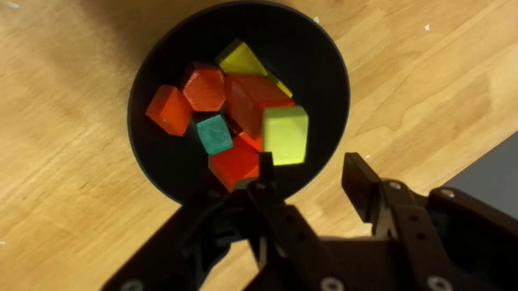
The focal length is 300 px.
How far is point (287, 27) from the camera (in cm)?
22.0
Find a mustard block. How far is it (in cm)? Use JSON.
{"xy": [243, 62], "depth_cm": 24.1}
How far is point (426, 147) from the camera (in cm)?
39.5
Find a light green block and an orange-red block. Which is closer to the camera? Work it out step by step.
Light green block: at (285, 138), depth: about 19.7 cm
Orange-red block: at (172, 110), depth: about 22.8 cm
Comparison: 19.7 < 22.8
Closer: light green block
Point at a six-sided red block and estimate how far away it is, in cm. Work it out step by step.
Pixel: (204, 90)
Endpoints: (204, 63), (204, 111)
Apparent size = 111 - 63 = 48 px
Actual size: about 3.9 cm
Distance from the camera = focal length * actual size / apparent size = 300 * 3.9 / 48 = 24.4 cm
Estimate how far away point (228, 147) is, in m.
0.26
